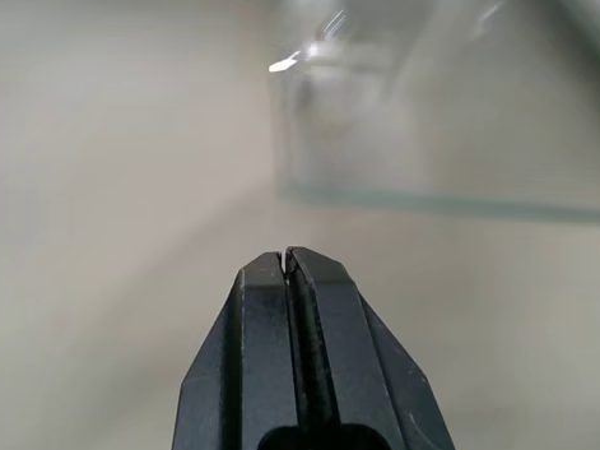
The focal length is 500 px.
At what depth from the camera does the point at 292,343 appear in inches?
2.78

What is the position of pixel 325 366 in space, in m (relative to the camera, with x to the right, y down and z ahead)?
(0.003, 0.018, 0.065)

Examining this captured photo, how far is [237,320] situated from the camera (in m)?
0.072

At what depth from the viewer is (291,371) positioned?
2.54 inches

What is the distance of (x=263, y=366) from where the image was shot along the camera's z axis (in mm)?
64

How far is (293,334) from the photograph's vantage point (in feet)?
0.237

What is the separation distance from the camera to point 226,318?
7.5cm

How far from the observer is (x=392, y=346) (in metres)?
0.071

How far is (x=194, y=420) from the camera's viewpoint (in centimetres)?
6.0

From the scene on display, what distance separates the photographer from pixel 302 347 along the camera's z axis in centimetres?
7.0

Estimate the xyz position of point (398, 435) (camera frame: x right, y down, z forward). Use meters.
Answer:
(0.011, 0.024, 0.059)

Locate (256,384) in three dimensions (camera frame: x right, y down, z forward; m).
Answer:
(-0.005, 0.020, 0.062)
